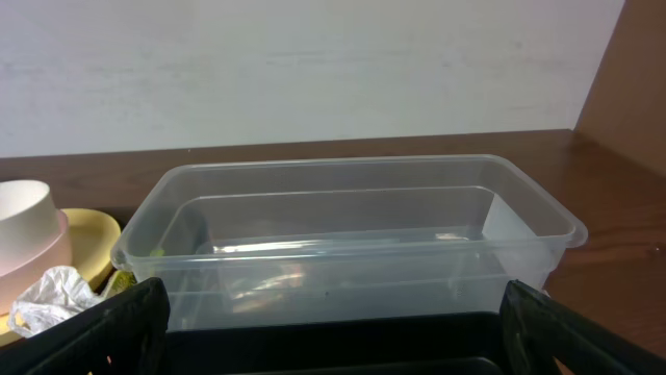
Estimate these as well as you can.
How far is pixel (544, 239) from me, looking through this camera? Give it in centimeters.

22.8 centimeters

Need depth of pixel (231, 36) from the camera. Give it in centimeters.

52.0 centimeters

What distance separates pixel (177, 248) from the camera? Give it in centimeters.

28.7 centimeters

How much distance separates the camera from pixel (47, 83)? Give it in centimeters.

52.4 centimeters

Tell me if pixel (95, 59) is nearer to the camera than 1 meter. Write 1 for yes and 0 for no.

1

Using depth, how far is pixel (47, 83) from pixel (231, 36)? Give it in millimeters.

299 millimeters

